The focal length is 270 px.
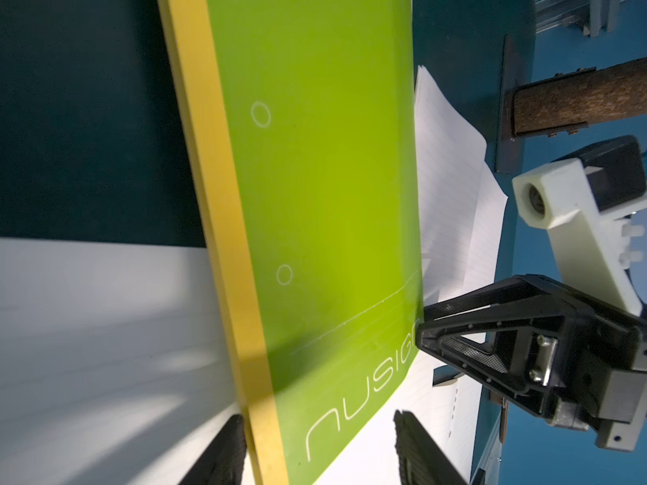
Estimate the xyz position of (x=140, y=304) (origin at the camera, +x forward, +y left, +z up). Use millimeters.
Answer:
(78, 53, -17)

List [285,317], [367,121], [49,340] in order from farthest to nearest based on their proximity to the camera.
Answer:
[367,121] > [285,317] > [49,340]

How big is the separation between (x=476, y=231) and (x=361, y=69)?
0.242m

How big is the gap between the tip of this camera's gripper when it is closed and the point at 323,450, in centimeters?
4.6

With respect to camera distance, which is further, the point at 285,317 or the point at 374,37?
the point at 374,37

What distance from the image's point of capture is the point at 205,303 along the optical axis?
9.1cm

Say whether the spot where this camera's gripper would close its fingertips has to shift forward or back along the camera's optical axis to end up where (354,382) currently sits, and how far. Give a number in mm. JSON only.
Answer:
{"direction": "forward", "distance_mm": 41}

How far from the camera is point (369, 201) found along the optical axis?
0.134 metres

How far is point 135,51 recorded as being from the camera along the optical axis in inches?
2.94

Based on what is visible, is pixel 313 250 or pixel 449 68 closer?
pixel 313 250

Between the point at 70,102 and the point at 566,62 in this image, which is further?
the point at 566,62

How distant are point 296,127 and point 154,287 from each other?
0.218ft

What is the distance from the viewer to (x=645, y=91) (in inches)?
11.23

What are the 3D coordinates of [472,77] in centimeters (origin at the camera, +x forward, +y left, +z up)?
(25.7, -13.8, 14.2)

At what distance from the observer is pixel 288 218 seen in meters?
0.096

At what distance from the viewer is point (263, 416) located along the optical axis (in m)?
0.095

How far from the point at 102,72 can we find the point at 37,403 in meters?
0.078

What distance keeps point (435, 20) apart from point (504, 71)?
0.192m

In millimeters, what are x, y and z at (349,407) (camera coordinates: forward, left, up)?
(134, -14, -79)

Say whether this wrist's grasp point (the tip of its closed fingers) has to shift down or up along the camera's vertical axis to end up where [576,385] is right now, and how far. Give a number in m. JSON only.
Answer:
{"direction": "down", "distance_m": 0.024}

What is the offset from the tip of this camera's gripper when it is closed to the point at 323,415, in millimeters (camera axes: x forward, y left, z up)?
(26, 1, -18)

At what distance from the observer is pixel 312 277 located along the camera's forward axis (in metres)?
0.107

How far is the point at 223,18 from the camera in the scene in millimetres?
77

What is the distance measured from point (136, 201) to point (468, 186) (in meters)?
0.274

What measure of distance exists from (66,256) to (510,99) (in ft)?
1.488

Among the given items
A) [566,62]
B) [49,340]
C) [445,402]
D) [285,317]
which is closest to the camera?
[49,340]

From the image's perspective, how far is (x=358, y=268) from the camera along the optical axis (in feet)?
0.421
